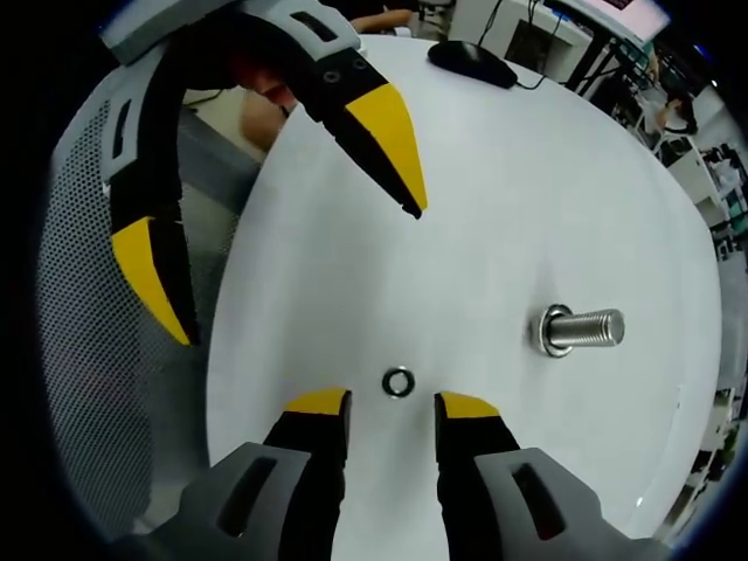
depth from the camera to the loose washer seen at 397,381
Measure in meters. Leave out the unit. 0.138
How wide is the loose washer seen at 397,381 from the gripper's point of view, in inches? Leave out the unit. 0.8
